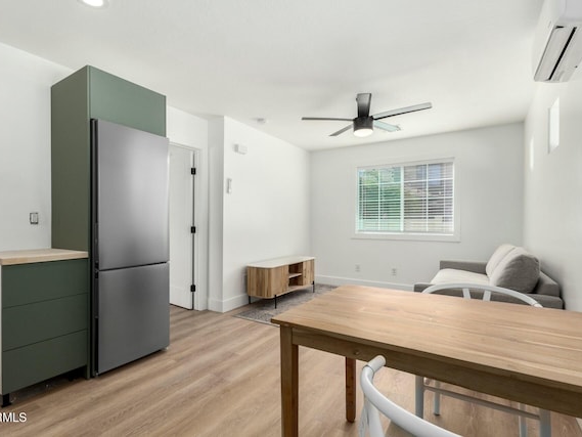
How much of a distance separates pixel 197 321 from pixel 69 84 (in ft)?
8.68

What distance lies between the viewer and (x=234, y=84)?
10.1ft

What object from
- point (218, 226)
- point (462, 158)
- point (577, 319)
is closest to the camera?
point (577, 319)

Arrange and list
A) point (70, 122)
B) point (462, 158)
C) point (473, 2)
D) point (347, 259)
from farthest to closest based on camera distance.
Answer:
point (347, 259) > point (462, 158) > point (70, 122) > point (473, 2)

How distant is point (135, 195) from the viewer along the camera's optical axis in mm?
2511

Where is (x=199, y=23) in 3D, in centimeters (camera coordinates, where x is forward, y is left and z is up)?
(211, 62, 133)

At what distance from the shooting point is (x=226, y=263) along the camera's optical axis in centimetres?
402

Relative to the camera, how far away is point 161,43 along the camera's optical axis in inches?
91.9

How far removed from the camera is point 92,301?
2303 millimetres

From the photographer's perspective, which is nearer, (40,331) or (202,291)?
(40,331)

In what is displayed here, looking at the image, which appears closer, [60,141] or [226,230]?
[60,141]

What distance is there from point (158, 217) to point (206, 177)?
1.46 metres

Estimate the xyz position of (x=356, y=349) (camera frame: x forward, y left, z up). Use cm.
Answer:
(111, -23, -46)

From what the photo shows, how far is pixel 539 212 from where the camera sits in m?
3.21

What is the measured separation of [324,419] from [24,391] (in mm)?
2052

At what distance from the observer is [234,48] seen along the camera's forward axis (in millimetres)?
2429

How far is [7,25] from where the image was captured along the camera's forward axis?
2076mm

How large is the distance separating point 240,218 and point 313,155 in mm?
2418

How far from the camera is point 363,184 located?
5.63 metres

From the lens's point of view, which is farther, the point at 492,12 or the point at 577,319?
the point at 492,12

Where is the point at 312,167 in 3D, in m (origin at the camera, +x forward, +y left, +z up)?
(6.07, -0.41, 0.99)

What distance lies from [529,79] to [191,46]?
3.08 meters

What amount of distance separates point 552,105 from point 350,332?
289 cm
